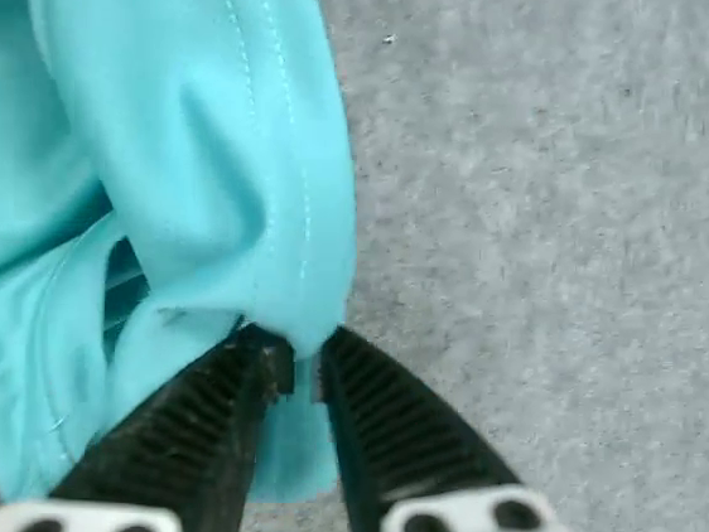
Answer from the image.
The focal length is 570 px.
Is the spot at pixel x=568, y=378 less than 20 centimetres out from the lens? Yes or no?
=> No
Is the spot at pixel x=254, y=328 less than 30 centimetres out from the lens? Yes or no?
=> Yes
Is the spot at pixel x=398, y=390 less than 24 centimetres out from the lens? Yes or no?
=> Yes
